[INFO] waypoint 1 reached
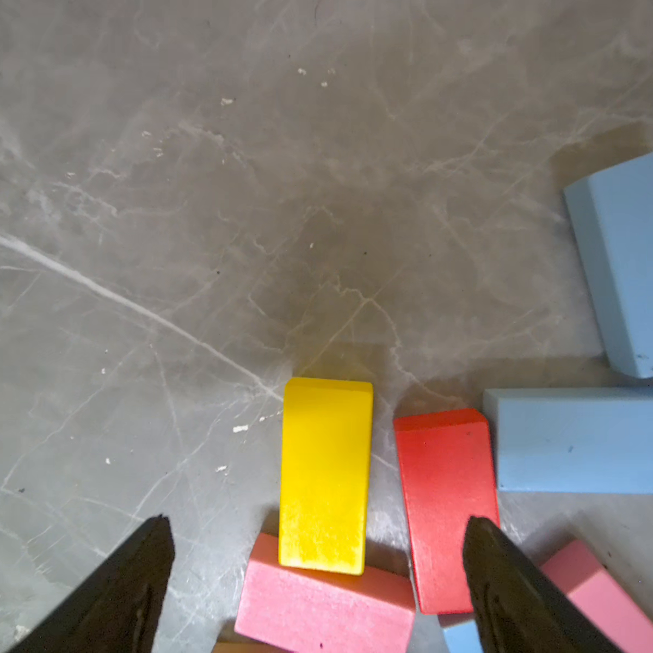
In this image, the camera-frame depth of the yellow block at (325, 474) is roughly 13 centimeters.
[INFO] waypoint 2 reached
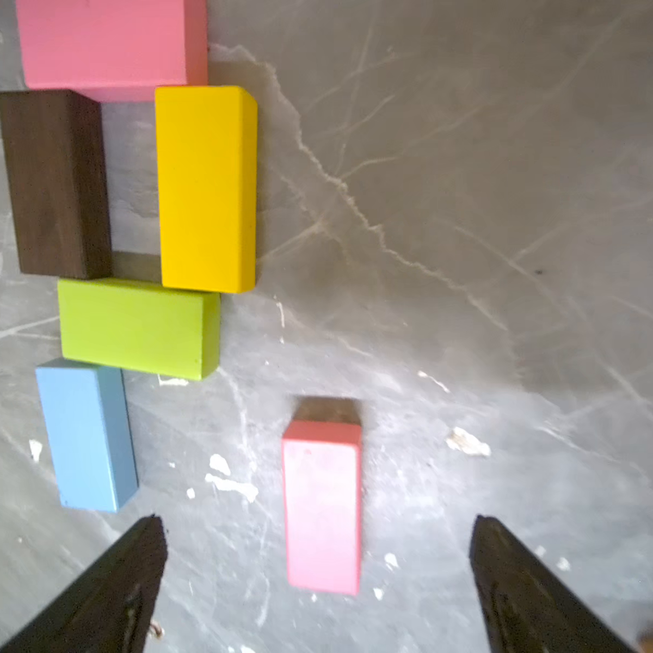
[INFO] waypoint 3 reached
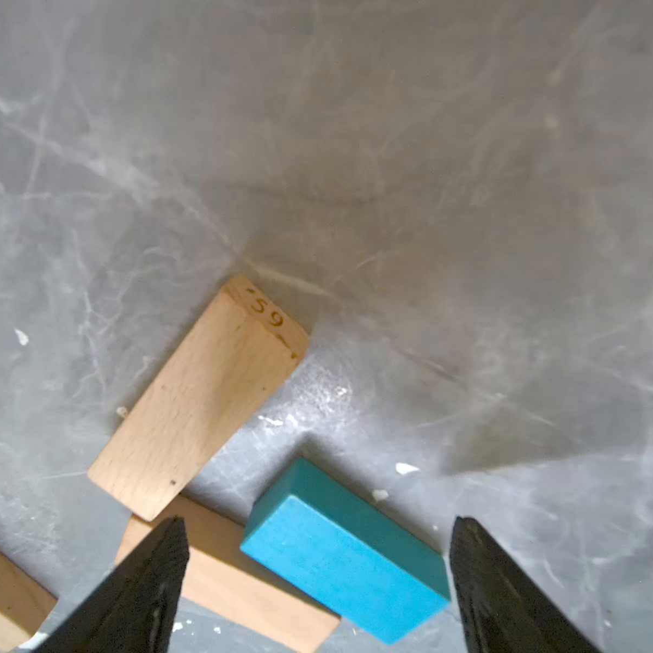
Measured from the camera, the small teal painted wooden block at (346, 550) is 11 centimeters away.
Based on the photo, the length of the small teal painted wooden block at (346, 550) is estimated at 6 centimeters.
